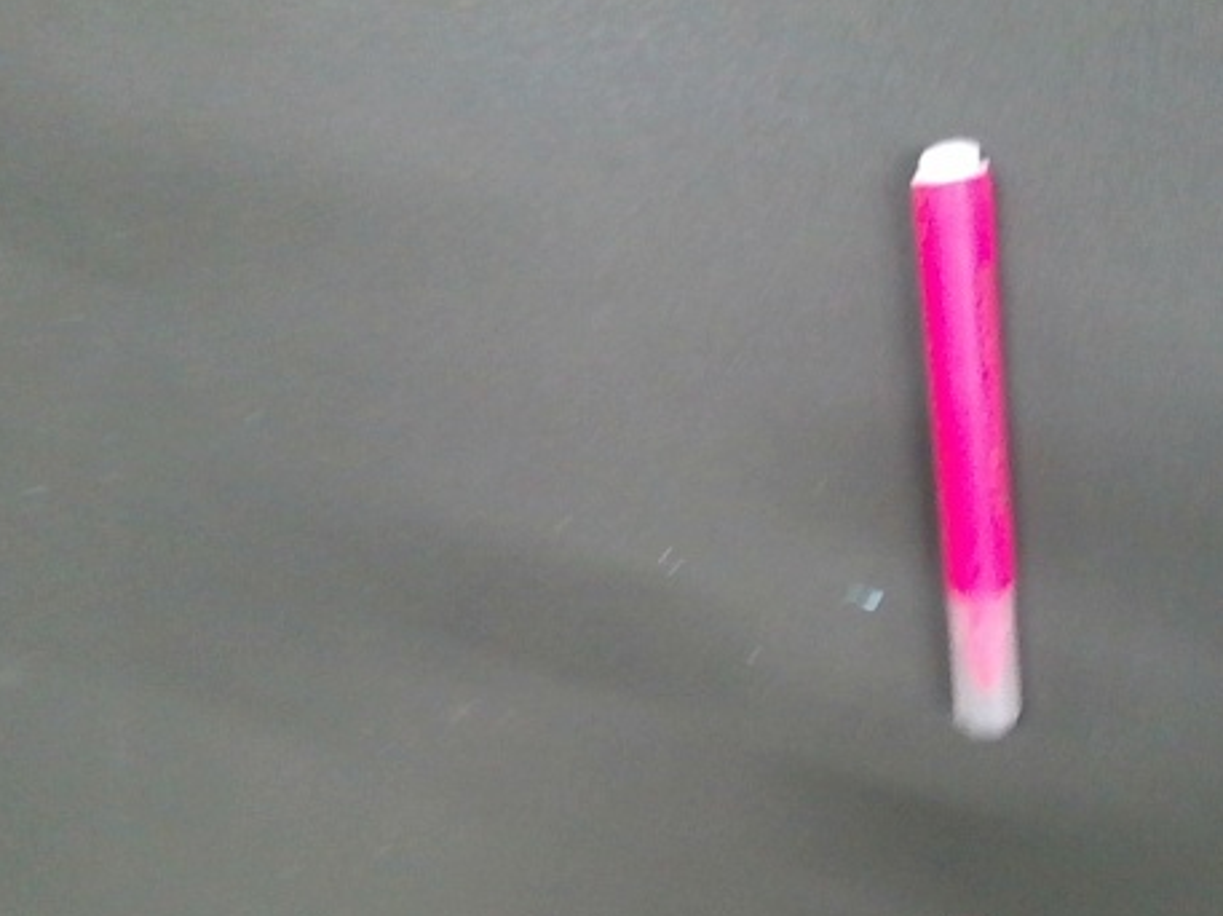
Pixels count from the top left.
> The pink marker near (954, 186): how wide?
about 1.6cm
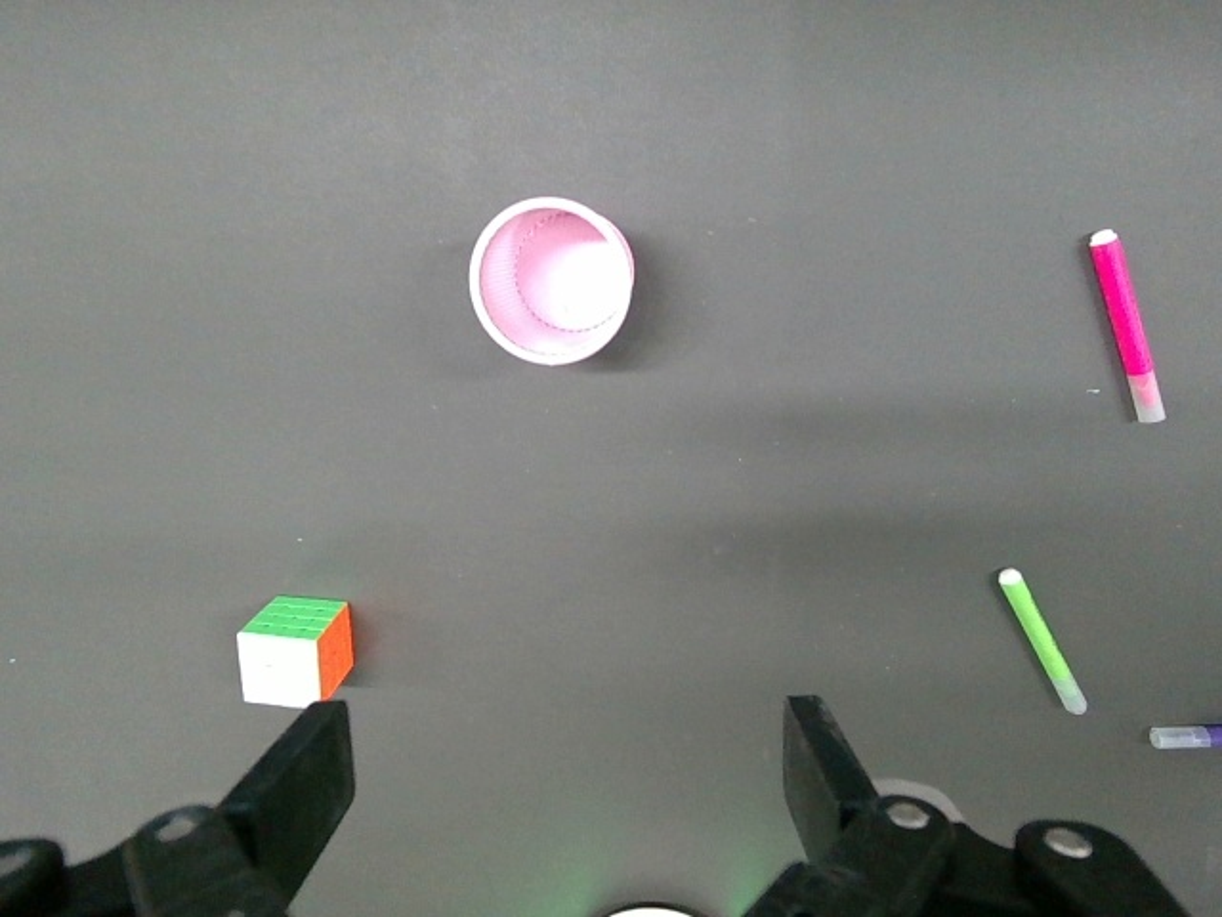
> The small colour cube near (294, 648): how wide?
about 8.2cm
